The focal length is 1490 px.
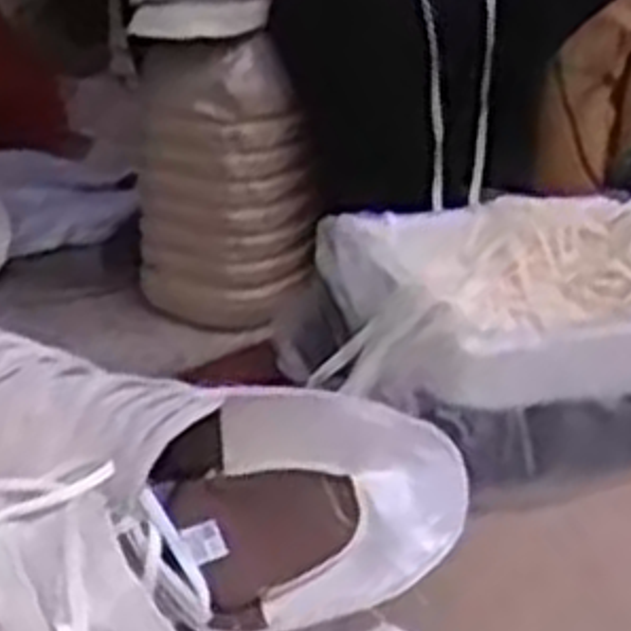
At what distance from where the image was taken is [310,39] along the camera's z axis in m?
1.502

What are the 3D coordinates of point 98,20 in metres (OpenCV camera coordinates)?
(-0.327, -0.446, 2.242)

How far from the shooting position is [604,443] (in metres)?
1.384

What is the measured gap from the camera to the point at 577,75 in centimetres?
156.1

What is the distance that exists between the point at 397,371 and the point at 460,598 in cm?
19.7

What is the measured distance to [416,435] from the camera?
0.977m

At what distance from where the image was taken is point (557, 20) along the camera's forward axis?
1527mm

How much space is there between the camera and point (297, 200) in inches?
61.06

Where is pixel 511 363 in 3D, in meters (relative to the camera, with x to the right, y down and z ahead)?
(0.165, 0.041, 1.286)

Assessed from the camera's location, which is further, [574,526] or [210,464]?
[574,526]

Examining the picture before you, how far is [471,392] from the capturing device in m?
1.285

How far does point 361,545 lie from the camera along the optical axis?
0.981 meters

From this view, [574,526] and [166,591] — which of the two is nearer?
[166,591]

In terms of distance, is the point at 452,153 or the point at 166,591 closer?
the point at 166,591

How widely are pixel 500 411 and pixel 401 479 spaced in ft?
0.992

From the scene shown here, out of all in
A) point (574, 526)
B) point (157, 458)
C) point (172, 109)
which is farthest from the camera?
point (172, 109)

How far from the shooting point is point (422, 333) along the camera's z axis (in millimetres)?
1260

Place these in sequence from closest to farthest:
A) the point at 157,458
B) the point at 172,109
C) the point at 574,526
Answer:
the point at 157,458 < the point at 574,526 < the point at 172,109

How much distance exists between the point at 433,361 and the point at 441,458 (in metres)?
0.284

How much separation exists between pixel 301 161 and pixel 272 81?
0.294 ft

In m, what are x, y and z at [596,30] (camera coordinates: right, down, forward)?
(0.283, -0.289, 1.562)

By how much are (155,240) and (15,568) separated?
832 millimetres

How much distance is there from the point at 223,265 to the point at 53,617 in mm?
808
